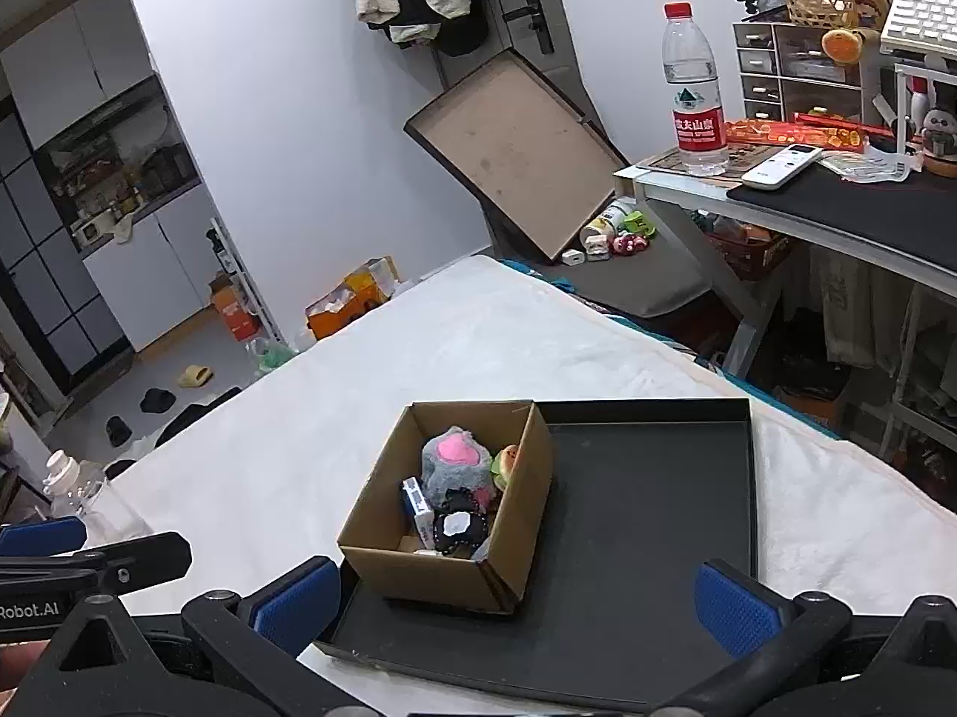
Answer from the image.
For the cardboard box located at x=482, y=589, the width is 7 inches.
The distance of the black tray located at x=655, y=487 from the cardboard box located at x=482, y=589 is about 9 inches.
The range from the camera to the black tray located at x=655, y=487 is 22 inches.
